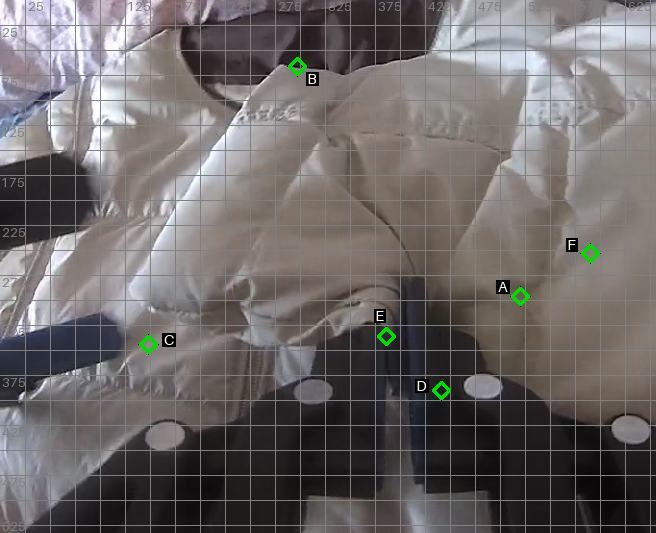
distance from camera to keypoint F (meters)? about 0.103 m
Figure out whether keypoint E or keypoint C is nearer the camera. keypoint E
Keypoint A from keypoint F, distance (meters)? about 0.020 m
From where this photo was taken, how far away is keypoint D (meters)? about 0.080 m
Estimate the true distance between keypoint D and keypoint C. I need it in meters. about 0.143 m
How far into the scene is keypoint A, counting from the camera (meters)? about 0.108 m
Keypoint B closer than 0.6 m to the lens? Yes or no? yes
